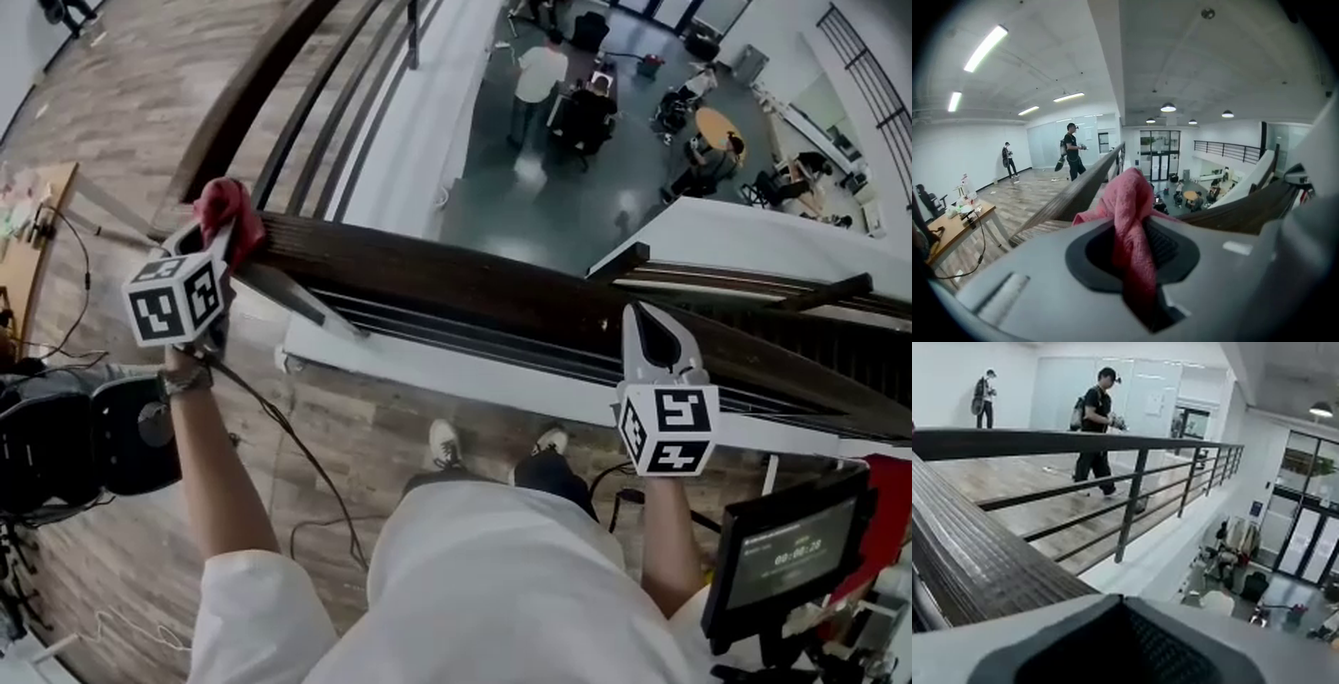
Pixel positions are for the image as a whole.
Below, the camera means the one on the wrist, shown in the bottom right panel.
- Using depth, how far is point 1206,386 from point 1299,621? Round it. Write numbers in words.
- Six hundred forty-nine centimetres
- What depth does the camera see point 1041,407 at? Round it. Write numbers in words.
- Five hundred ninety-six centimetres
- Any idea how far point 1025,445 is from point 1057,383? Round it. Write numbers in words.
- Five hundred eighty-eight centimetres
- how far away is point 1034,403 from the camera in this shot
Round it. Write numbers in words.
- Six hundred three centimetres
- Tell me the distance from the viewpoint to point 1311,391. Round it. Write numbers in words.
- Four hundred ninety-five centimetres
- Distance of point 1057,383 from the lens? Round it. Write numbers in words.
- Five hundred fifty-four centimetres
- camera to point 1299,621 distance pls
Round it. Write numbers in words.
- Five hundred thirteen centimetres
